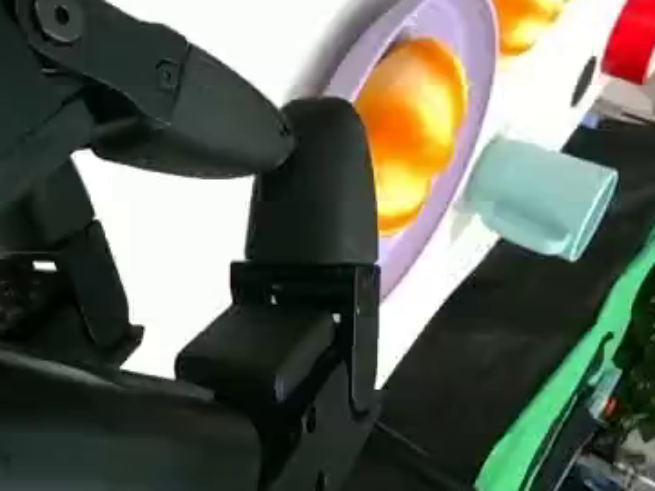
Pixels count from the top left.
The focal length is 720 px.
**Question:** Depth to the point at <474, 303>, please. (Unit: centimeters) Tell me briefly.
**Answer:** Close to 105.9 centimeters.

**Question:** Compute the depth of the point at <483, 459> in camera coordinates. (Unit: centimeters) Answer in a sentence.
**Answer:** It's 89.9 centimeters away.

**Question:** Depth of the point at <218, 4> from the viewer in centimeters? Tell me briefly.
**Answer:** Maybe 24.4 centimeters.

